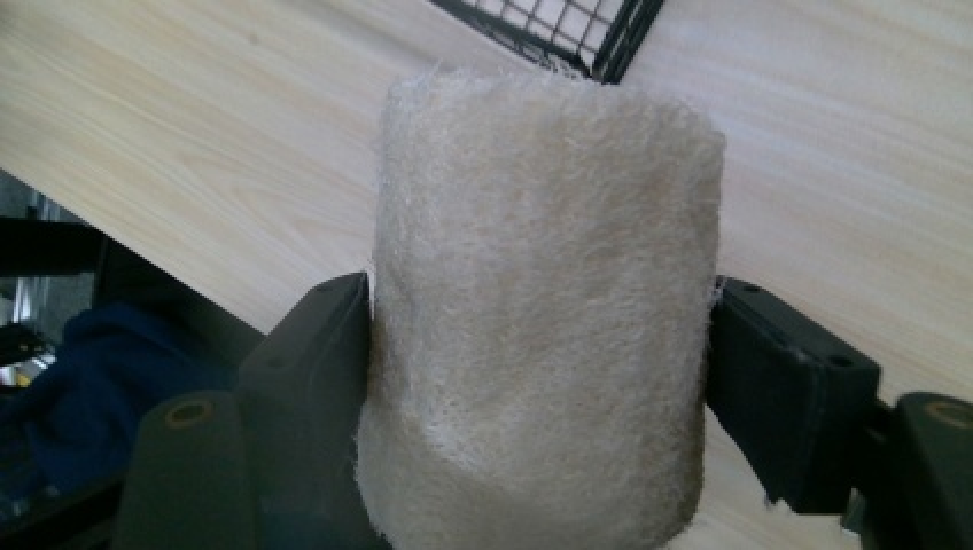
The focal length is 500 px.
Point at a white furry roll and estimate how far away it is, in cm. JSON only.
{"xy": [531, 429], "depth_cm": 6.7}
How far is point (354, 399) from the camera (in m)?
0.085
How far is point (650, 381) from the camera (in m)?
0.069
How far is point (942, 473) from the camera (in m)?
0.053
